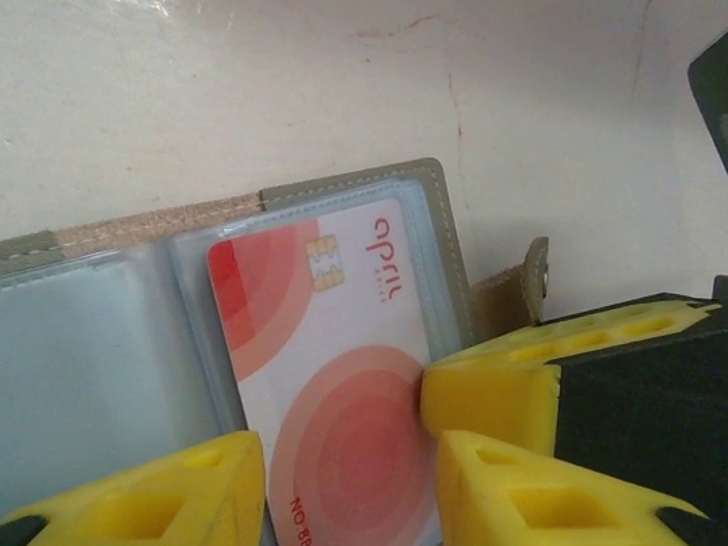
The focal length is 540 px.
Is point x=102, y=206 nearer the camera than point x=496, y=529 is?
No
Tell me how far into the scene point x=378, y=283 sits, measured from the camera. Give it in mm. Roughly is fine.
128
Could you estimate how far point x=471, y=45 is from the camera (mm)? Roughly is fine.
171
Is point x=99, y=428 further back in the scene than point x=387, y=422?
No
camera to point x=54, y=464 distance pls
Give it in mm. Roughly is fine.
84
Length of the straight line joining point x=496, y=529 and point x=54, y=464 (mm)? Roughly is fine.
69
